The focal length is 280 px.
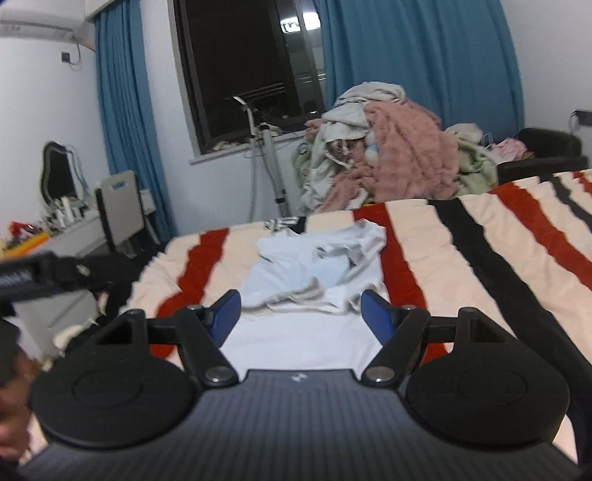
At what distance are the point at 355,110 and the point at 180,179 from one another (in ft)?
4.497

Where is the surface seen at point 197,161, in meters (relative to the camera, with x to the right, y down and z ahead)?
(-0.747, -0.488, 1.851)

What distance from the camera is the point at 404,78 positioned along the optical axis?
146.4cm

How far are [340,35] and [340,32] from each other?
0.062 ft

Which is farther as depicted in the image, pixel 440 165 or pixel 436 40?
pixel 436 40

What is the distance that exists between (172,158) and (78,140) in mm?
781

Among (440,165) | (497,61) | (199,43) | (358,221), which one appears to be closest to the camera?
(358,221)

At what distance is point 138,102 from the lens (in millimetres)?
1634

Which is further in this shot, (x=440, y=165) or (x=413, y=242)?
(x=440, y=165)

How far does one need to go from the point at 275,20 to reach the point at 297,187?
1252 millimetres

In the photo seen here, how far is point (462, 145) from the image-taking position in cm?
114.7

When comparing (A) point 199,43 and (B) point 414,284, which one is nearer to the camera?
(B) point 414,284

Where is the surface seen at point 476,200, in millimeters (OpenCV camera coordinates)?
(459, -75, 608)

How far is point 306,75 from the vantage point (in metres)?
1.694

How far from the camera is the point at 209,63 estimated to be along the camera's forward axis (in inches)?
65.92

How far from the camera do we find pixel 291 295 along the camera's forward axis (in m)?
0.369

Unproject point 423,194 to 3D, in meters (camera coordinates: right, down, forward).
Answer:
(0.519, -0.148, 1.080)

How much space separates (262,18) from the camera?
5.030ft

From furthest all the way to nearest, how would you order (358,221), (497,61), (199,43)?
1. (199,43)
2. (497,61)
3. (358,221)

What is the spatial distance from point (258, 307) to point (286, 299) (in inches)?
1.65

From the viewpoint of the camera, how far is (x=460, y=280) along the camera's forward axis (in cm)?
40.6

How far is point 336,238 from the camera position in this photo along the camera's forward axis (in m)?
0.597

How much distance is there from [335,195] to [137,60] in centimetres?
180.9
